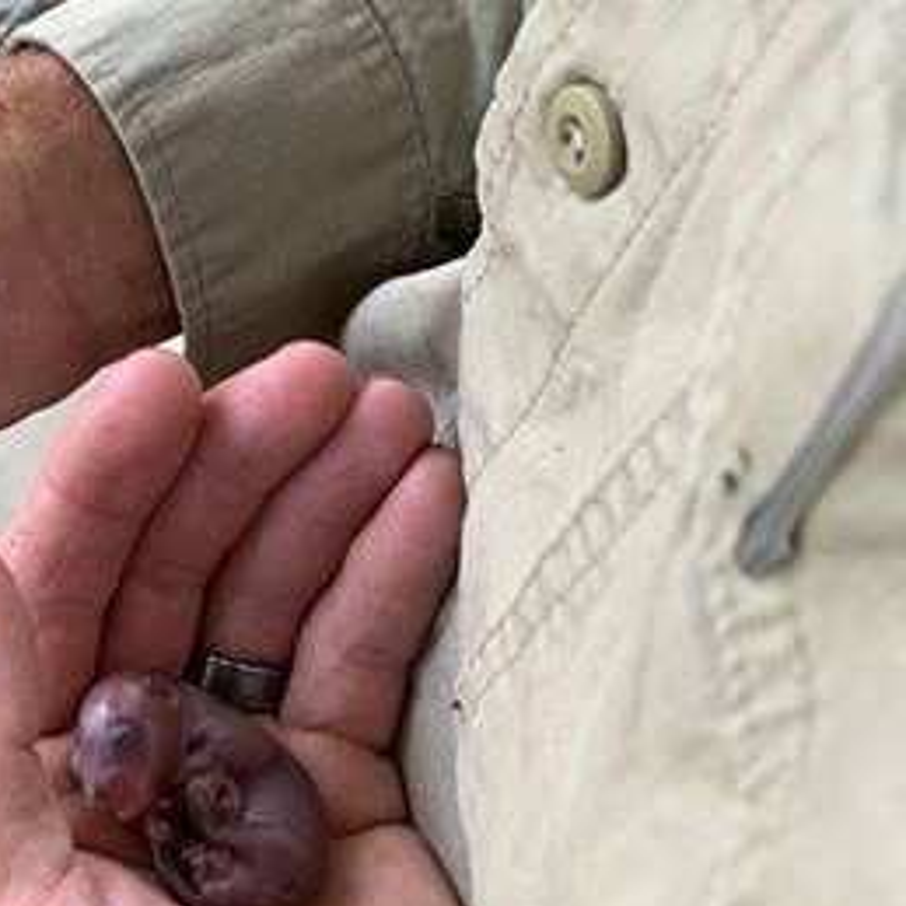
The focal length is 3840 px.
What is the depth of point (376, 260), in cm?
82.3
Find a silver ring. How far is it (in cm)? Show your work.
Position in the image: (239, 683)
Endpoints: (190, 666), (281, 697)
Apparent span = sqrt((281 - 190)^2 + (697 - 666)^2) = 96 px
Real span ≈ 1.9 cm
Depth = focal length * real span / apparent span = 3840 * 1.9 / 96 = 76.0 cm
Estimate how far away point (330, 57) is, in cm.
81.0
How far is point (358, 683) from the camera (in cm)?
75.5
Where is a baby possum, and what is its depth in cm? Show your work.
Position in the image: (204, 799)
Endpoints: (92, 687), (309, 900)
Apparent span = sqrt((309 - 92)^2 + (900 - 687)^2) = 304 px
Real span ≈ 5.7 cm
Depth = focal length * real span / apparent span = 3840 * 5.7 / 304 = 72.0 cm
